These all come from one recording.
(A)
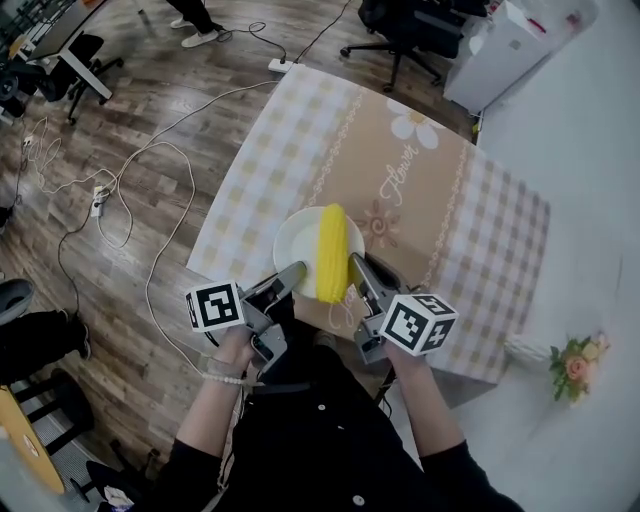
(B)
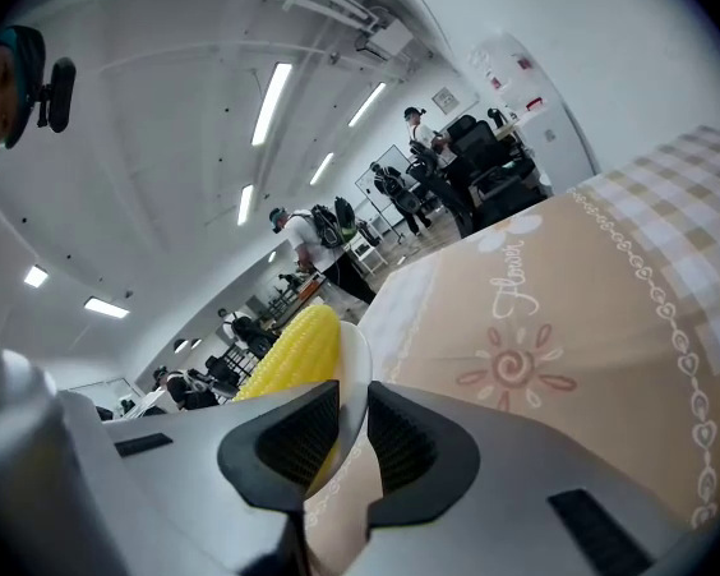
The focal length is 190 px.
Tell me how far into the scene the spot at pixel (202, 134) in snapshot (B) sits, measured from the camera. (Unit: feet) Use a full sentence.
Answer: The spot at pixel (202, 134) in snapshot (B) appears at a camera distance of 5.2 ft.
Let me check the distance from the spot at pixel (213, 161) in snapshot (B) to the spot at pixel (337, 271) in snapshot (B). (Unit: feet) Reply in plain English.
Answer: Straight-line distance, the spot at pixel (213, 161) in snapshot (B) to the spot at pixel (337, 271) in snapshot (B): 8.4 ft.
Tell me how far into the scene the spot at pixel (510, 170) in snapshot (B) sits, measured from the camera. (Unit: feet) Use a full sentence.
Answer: From the lens, the spot at pixel (510, 170) in snapshot (B) is about 3.8 ft away.
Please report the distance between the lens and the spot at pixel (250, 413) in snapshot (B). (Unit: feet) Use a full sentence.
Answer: The spot at pixel (250, 413) in snapshot (B) lies at roughly 0.2 ft from the camera.
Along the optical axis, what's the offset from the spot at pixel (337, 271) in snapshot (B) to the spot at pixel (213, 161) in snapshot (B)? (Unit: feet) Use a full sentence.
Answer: The range offset of the spot at pixel (213, 161) in snapshot (B) beyond the spot at pixel (337, 271) in snapshot (B) is 0.9 ft.
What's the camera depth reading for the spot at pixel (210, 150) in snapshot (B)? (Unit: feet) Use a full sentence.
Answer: By my estimate, the spot at pixel (210, 150) in snapshot (B) is 6.2 ft from the camera.
